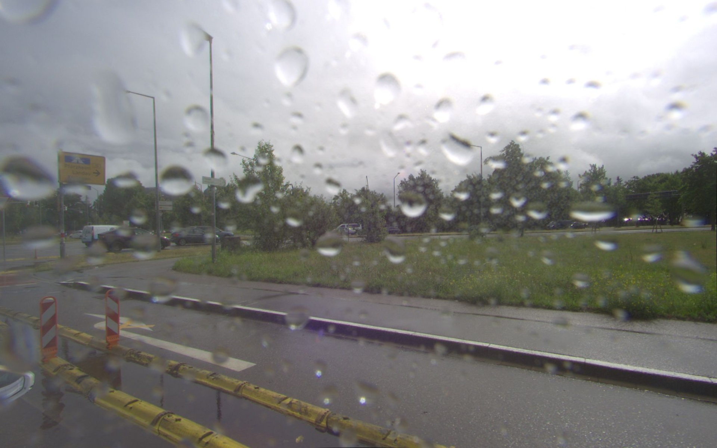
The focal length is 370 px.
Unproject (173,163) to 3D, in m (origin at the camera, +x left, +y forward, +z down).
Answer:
(24.29, 48.04, -8.44)

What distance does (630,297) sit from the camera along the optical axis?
550 centimetres

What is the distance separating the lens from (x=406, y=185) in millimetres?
65562

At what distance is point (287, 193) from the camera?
21.3 metres

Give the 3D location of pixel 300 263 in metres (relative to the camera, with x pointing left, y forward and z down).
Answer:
(1.93, 11.98, 1.01)

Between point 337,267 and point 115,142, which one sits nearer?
point 337,267

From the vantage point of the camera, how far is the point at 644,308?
5355 mm

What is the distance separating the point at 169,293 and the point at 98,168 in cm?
931

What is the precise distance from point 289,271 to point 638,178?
93.1m

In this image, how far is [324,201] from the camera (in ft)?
71.1

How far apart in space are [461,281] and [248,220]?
14.2 meters

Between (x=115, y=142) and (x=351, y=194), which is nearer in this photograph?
(x=115, y=142)

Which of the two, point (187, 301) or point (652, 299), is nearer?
point (652, 299)

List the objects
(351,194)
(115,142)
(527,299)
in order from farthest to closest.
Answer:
(351,194), (115,142), (527,299)

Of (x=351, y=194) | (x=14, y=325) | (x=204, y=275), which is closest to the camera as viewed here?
(x=204, y=275)

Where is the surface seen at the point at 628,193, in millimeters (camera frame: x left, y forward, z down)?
(-58675, 79887, -7794)

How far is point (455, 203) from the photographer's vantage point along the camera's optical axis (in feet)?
260

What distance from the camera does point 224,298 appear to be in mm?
7669

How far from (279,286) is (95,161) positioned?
10.7 meters

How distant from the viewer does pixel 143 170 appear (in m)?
15.2

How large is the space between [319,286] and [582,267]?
28.4ft

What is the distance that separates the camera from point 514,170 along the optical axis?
38368mm

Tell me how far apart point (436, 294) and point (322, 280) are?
2981mm
